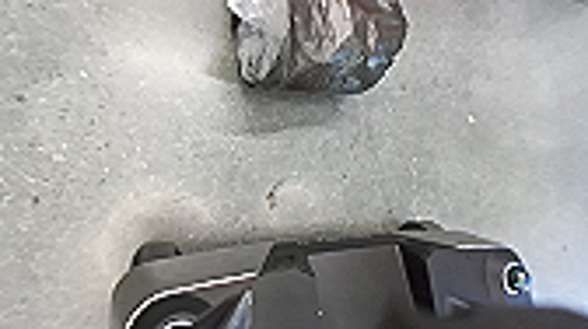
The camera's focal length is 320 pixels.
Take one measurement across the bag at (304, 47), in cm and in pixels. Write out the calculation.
Actual size ≈ 33.1 cm
Edges: (239, 47), (400, 47)
Size in the image = 400 - 239 = 161 px
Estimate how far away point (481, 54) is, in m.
1.06
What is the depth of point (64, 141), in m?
0.57
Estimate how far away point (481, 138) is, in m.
1.01
